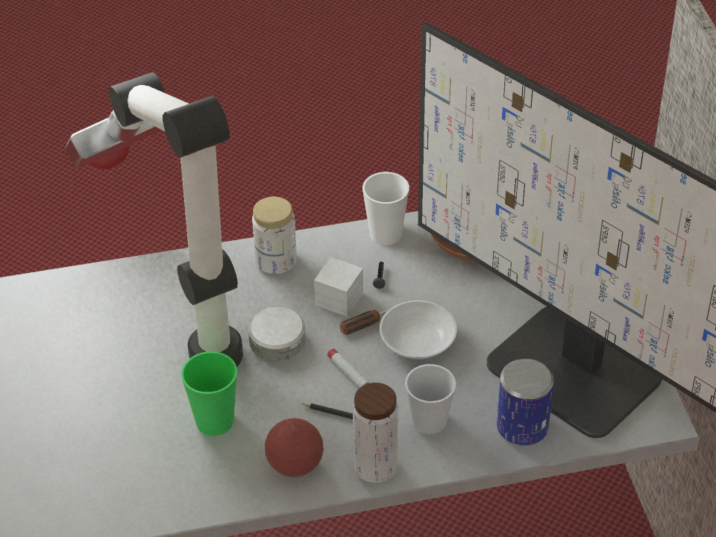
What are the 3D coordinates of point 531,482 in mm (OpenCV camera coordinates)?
(332, 409, 3127)

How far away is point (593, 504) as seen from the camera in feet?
10.132

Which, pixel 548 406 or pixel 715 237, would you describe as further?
pixel 548 406

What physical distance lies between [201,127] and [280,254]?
19.23 inches

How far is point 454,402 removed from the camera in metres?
2.375

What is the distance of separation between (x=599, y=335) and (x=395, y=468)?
1.132 ft

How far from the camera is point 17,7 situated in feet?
13.819

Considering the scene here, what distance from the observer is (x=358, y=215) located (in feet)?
11.975

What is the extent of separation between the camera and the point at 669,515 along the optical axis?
2929 millimetres

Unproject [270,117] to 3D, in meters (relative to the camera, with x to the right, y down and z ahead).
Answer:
(-0.209, -0.359, 3.892)

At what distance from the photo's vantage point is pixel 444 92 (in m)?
2.264

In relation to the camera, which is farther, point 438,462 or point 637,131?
point 637,131

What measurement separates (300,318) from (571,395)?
418 mm

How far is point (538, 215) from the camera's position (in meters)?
2.265

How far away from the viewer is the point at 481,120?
223.9 cm

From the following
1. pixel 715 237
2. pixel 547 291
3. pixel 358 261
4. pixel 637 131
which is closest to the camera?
pixel 715 237

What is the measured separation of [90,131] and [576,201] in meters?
0.760
